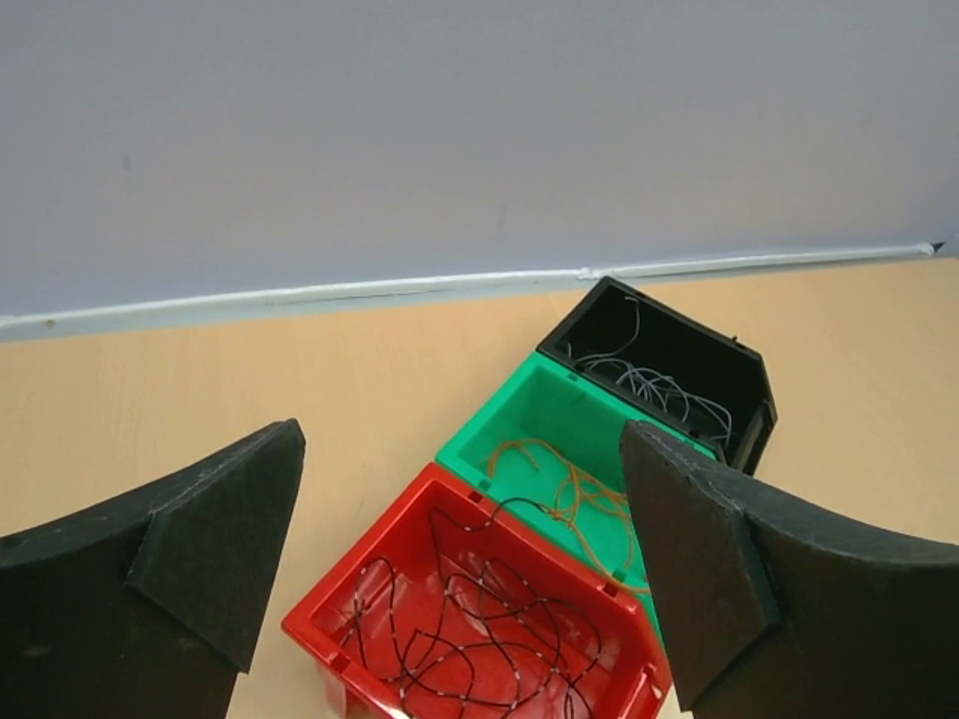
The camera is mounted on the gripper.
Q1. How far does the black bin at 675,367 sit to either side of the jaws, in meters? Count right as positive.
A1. 0.166

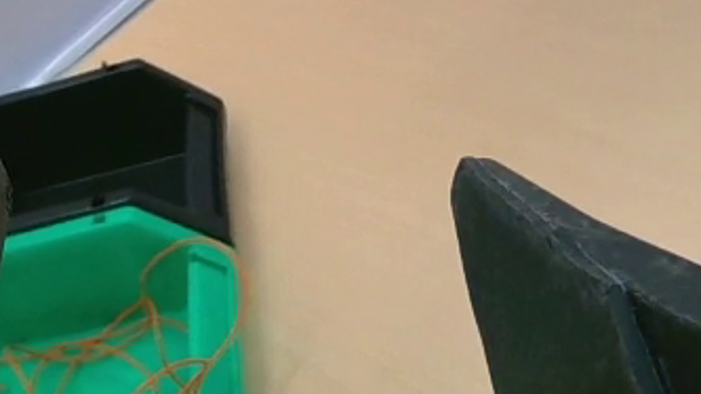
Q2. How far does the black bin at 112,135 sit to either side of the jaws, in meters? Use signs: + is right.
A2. -0.087

